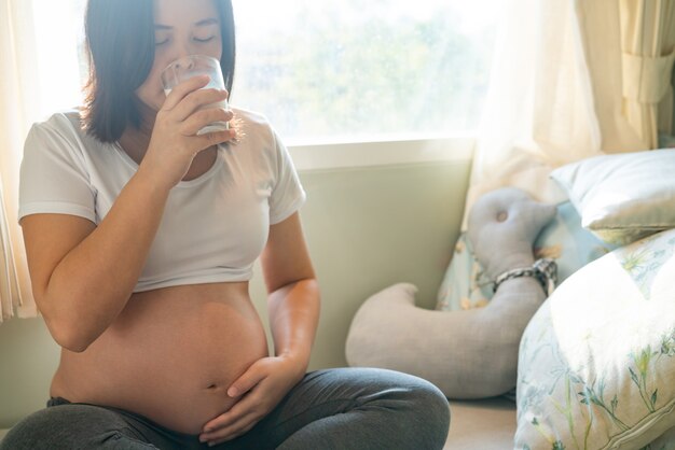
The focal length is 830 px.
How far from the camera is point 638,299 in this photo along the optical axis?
4.41 feet

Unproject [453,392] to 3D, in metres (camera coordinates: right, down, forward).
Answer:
(0.24, 0.35, 1.72)

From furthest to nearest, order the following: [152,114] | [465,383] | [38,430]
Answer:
[465,383] > [152,114] > [38,430]

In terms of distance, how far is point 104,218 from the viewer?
1.16 metres

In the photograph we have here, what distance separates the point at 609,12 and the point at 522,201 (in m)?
0.48

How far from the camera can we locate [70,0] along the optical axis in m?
1.58

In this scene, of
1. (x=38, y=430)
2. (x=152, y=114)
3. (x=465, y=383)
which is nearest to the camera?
(x=38, y=430)

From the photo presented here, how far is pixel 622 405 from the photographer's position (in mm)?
1268

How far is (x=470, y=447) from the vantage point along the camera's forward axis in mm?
1481

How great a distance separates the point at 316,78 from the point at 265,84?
0.13 meters

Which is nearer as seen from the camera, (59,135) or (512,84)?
(59,135)

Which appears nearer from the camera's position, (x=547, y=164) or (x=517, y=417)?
(x=517, y=417)

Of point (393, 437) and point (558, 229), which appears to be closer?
point (393, 437)

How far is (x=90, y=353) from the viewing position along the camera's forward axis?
122 cm

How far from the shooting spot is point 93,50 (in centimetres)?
123

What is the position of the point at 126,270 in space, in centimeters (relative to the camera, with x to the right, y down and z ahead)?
(-28, 6, 112)

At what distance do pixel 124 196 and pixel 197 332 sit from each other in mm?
247

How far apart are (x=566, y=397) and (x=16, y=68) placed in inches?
43.5

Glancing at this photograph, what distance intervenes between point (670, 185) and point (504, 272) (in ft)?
1.44

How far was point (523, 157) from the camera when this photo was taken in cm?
201

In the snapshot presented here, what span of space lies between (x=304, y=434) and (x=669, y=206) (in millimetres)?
783

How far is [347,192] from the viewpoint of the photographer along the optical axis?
1937 mm

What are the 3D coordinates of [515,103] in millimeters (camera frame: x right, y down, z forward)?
(429, -292, 1996)
